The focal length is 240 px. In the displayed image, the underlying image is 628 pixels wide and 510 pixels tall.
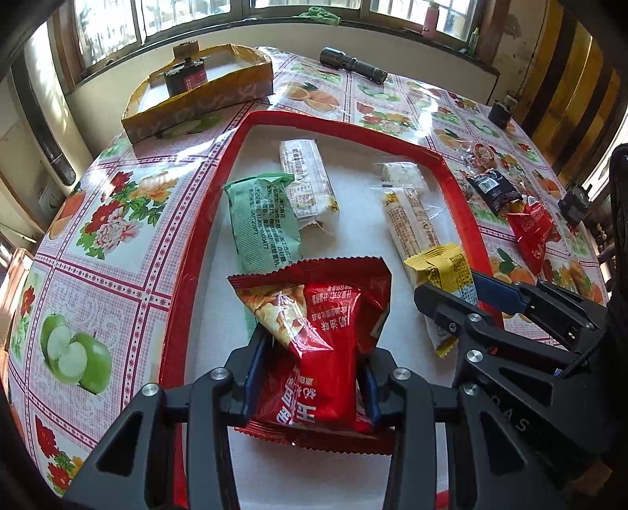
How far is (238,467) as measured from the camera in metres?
0.10

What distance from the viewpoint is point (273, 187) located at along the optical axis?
13.9cm

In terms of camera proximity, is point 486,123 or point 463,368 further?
point 486,123

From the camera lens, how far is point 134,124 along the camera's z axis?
17.4cm

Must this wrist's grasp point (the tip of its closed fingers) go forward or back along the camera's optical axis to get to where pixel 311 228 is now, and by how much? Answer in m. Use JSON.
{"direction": "forward", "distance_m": 0.035}

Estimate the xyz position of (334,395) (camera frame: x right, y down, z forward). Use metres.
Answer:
(0.008, 0.043, 0.072)

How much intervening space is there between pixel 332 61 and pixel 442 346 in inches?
22.08

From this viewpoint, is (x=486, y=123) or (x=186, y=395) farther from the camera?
(x=486, y=123)

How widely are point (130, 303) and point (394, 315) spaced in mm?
172

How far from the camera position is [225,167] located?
156 mm

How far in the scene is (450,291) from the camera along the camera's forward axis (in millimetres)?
130

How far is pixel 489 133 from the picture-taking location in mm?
339

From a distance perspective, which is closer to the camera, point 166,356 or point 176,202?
point 166,356

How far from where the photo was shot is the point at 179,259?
5.56 inches

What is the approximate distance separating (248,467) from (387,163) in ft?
0.81

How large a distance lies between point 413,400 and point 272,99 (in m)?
0.32

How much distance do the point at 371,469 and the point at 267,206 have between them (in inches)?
6.73

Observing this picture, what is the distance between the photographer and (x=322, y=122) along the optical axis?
192 millimetres

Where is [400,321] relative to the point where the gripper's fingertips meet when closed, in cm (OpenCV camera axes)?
(5.8, 0.2, 1.6)

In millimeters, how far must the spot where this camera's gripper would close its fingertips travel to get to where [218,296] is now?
57

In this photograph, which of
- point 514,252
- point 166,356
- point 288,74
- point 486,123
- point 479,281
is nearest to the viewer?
point 166,356

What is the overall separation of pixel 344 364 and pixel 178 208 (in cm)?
15.4

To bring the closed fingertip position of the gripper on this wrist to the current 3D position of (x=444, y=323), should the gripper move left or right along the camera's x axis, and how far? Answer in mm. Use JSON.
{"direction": "right", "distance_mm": 68}

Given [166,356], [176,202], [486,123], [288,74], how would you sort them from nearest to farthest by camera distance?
[166,356] → [176,202] → [288,74] → [486,123]

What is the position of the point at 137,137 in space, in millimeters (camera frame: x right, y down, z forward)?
(-195, -143, 190)

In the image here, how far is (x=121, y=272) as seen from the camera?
0.13 meters

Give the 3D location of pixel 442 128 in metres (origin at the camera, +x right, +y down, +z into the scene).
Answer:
(0.216, -0.225, 0.309)
